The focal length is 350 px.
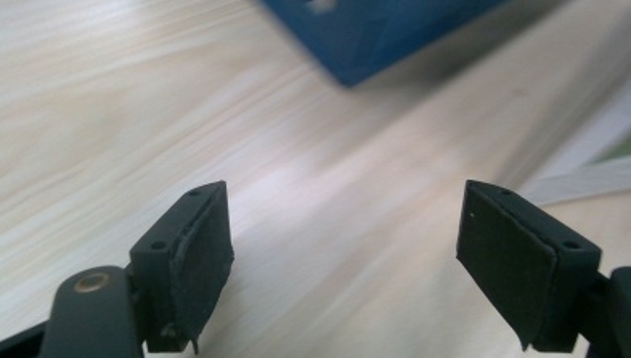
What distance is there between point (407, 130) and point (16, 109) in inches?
6.21

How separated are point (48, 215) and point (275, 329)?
85 mm

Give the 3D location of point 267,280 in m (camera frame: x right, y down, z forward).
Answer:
(-0.017, 0.035, 0.120)

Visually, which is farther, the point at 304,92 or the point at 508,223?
the point at 304,92

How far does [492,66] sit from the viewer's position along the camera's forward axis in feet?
0.637

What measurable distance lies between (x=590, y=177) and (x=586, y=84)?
6.8 cm

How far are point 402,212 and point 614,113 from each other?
153 mm

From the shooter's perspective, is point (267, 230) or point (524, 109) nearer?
point (267, 230)

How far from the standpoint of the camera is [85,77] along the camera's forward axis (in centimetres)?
14.0

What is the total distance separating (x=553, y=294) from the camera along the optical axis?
0.204ft

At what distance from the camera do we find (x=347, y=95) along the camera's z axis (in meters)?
0.164

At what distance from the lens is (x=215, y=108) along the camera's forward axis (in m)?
0.146

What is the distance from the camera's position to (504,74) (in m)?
0.194

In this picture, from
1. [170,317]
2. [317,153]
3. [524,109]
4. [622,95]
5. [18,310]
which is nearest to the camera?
[170,317]

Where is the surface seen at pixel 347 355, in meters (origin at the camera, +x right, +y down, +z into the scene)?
(0.011, 0.059, 0.115)

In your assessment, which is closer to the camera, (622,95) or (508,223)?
(508,223)

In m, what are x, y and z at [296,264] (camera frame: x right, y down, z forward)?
(-0.007, 0.031, 0.125)

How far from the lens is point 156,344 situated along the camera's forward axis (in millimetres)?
70

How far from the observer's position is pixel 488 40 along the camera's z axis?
0.204 metres

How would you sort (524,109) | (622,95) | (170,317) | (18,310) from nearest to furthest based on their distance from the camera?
(170,317)
(18,310)
(524,109)
(622,95)

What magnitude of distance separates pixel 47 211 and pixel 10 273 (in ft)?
0.070

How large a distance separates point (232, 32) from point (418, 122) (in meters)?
0.098

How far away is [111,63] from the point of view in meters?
0.145
